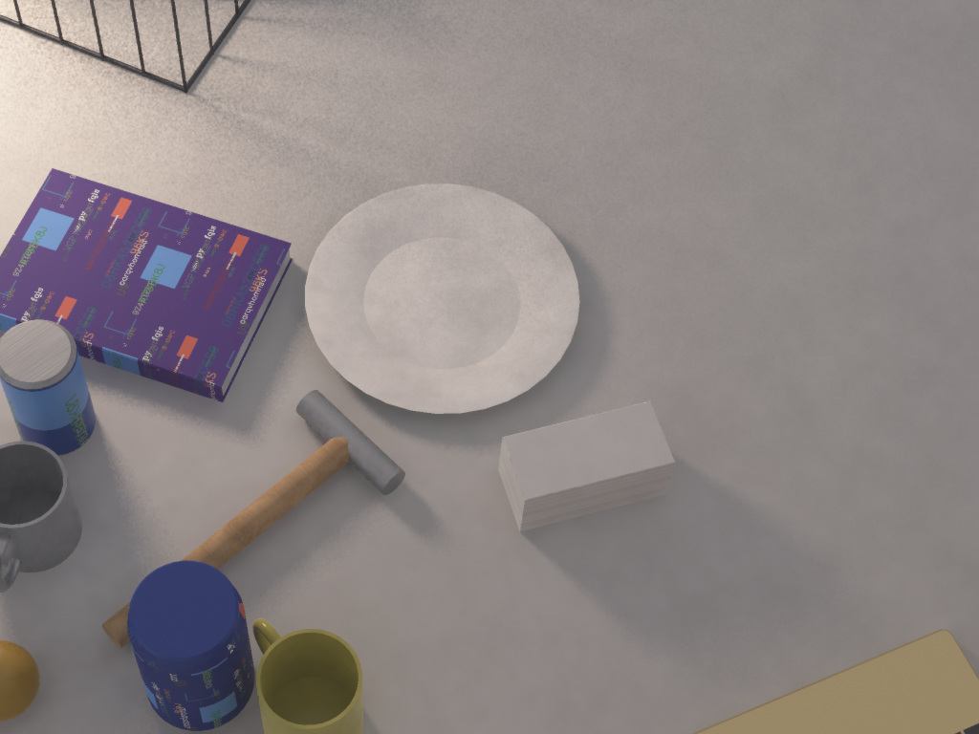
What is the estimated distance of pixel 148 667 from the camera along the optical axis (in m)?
1.324

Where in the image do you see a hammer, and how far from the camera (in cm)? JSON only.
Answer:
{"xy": [291, 490], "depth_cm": 151.1}

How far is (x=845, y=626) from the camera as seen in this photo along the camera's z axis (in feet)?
4.921

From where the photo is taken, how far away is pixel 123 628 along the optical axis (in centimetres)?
144.1

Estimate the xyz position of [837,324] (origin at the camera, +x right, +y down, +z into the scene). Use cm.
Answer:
(32.1, -3.9, 165.4)

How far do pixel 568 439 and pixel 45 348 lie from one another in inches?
17.15

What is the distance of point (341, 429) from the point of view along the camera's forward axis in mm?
1541

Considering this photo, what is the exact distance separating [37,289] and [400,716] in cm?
50.6

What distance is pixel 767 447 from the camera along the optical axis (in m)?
1.584

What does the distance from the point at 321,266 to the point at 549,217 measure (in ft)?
0.733

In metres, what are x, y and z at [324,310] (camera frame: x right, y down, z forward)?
(-0.148, -0.051, 1.617)

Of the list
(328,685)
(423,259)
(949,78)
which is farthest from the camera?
(949,78)

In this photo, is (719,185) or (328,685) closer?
(328,685)

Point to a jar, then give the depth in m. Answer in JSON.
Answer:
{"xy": [191, 645], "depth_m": 1.306}

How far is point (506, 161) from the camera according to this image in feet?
5.681

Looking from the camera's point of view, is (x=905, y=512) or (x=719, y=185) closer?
(x=905, y=512)

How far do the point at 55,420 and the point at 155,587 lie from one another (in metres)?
0.230

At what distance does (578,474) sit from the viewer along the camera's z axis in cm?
149.2

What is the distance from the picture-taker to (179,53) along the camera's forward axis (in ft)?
5.589
